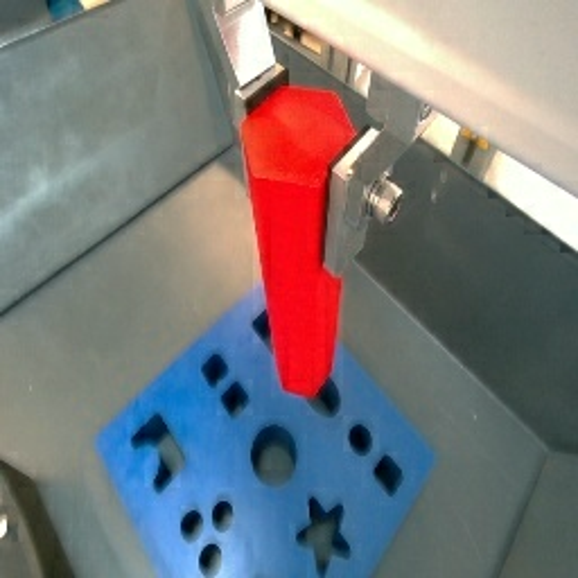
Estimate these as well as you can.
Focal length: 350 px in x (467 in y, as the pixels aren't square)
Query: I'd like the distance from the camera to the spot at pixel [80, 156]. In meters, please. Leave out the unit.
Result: 0.459
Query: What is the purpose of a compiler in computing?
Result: A compiler translates source code written in a programming language into another form, typically machine code.
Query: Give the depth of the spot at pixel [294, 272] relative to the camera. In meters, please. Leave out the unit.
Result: 0.145
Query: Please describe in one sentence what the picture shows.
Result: A metal gripper holds a long red hexagonal prism above a blue board with variously shaped cutouts, inside a grey bin.
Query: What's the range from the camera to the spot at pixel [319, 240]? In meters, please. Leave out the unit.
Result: 0.131
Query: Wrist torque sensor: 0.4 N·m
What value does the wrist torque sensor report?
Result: The wrist torque sensor reports 0.4 N·m.
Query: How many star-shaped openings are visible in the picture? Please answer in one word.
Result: One
